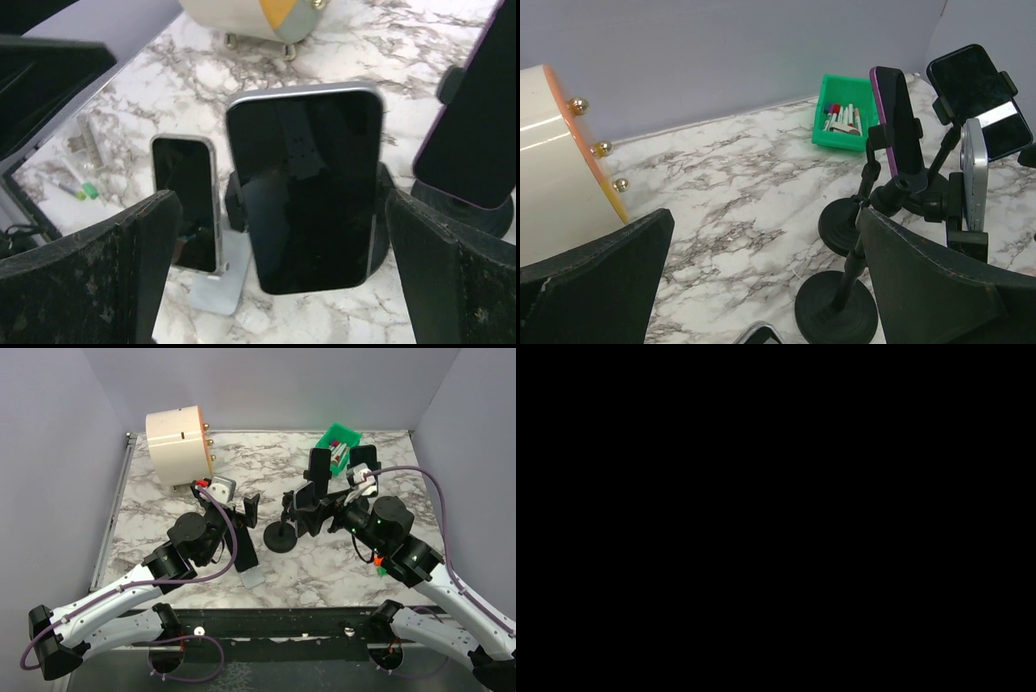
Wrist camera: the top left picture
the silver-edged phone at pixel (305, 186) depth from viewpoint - 177 mm
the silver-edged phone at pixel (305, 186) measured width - 75 mm
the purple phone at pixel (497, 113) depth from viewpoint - 234 mm
